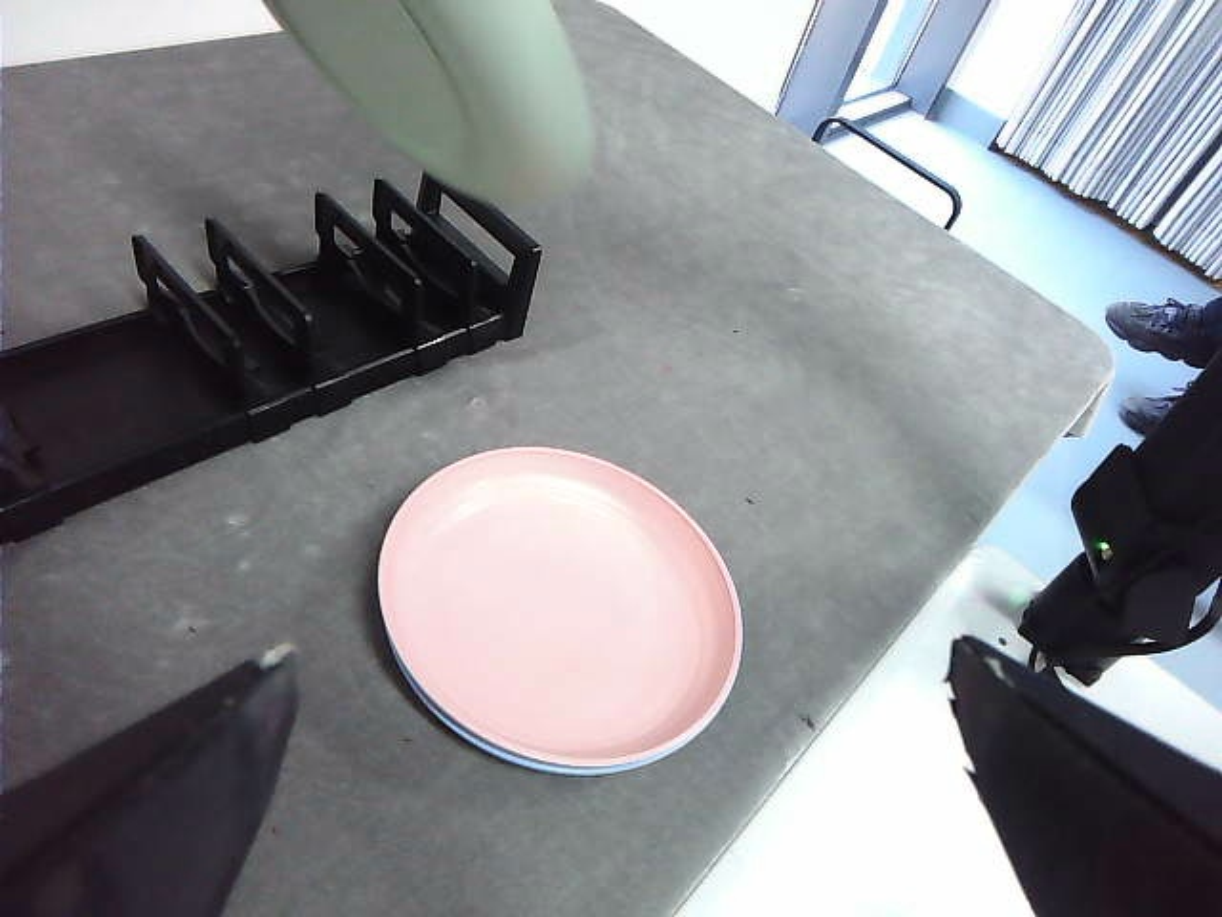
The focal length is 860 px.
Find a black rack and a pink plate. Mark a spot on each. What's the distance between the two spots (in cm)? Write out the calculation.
Black rack: at (117, 402), depth ≈ 50.2 cm
Pink plate: at (562, 616), depth ≈ 48.9 cm
Gap across the image ≈ 28.4 cm
Depth gap = 50.2 - 48.9 = 1.3 cm
Total distance = √(gap across the image² + depth gap²) = √(28.4² + 1.3²) = 28.4 cm
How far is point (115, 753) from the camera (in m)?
0.092
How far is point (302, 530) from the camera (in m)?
0.487
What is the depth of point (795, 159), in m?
0.980
